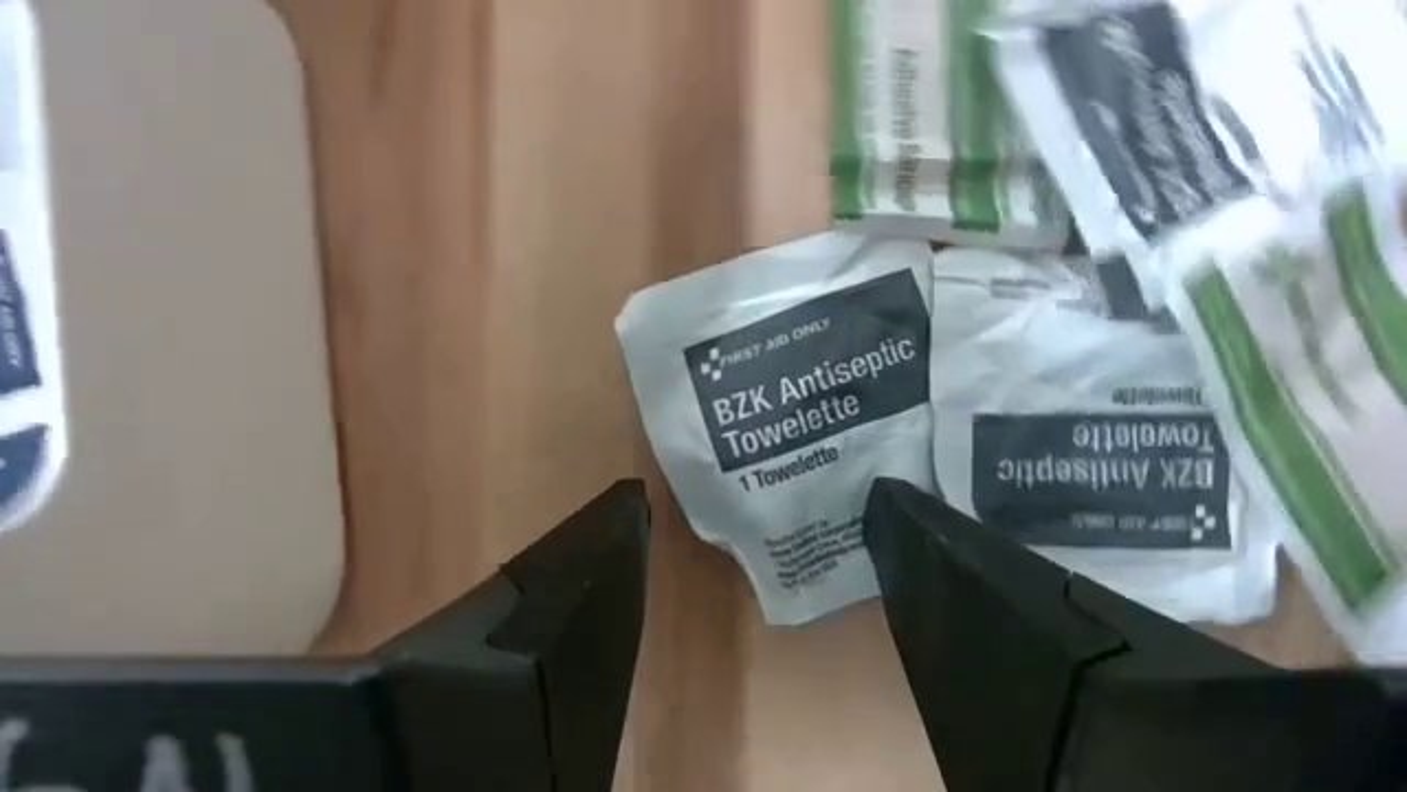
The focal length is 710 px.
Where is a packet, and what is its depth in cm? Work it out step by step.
Pixel: (774, 344)
Edge pixels: (760, 251), (867, 598)
Span in pixels = sqrt((867 - 760)^2 + (598 - 251)^2) = 363 px
Physical span ≈ 5.4 cm
Distance = focal length * physical span / span in pixels = 710 * 5.4 / 363 = 10.6 cm
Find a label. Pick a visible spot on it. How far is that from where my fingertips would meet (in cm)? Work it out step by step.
Where the fingertips would meet: at (774, 526), depth ≈ 11.0 cm
Label: at (1111, 480), depth ≈ 10.0 cm
Forward = object depth - fingertip depth = 10.0 - 11.0 = -1.0 cm
Right of the fingertips ≈ 4.7 cm
Down from the fingertips ≈ -0.8 cm
Distance = sqrt(forward^2 + right^2 + down^2) = sqrt((-1.0)^2 + 4.7^2 + (-0.8)^2) = 4.9 cm
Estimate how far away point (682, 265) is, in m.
0.109
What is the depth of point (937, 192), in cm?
10.3
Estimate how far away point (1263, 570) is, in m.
0.098
